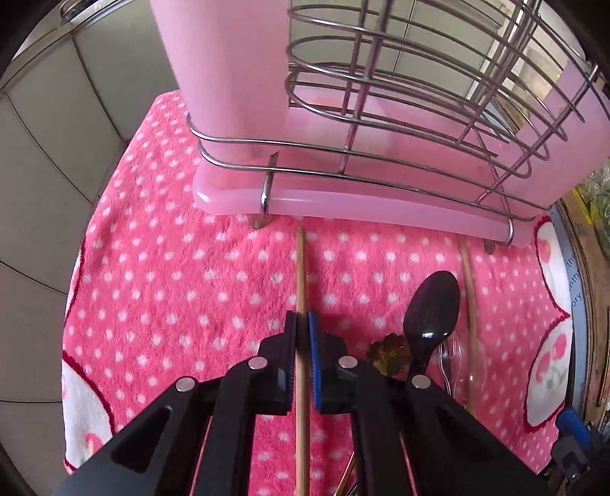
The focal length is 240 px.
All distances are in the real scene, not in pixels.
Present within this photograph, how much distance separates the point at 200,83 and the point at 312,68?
0.151ft

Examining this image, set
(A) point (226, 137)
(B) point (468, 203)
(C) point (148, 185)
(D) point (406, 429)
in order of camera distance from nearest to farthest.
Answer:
(D) point (406, 429)
(A) point (226, 137)
(B) point (468, 203)
(C) point (148, 185)

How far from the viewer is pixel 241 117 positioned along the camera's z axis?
0.301 ft

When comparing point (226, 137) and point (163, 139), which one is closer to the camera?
point (226, 137)

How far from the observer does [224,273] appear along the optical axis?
5.46 inches

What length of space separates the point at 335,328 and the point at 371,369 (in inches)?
2.20

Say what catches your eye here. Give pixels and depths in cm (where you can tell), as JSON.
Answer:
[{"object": "clear plastic spoon", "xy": [453, 362]}, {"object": "wooden chopstick", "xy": [300, 275], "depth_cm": 13.7}, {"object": "tiled wall", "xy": [38, 152]}, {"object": "pink utensil rack", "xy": [343, 198], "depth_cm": 12.2}, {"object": "black spoon", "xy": [431, 309], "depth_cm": 12.0}, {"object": "pink dotted towel", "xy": [171, 289], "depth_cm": 13.1}]

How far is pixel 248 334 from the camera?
0.13 meters

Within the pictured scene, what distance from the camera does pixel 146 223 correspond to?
0.482 feet

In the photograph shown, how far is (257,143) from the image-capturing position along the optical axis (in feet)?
0.34

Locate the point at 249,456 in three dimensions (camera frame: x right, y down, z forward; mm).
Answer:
(-14, 54, 45)

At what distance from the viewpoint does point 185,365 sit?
116mm

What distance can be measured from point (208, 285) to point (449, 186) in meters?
0.16

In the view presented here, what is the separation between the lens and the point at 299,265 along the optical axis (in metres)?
0.14

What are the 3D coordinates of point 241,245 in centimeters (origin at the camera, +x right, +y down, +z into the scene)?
(-3.9, -0.7, 14.7)

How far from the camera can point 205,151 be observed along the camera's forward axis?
119 millimetres

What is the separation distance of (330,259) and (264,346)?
0.07m

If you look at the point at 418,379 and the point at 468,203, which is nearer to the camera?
the point at 418,379
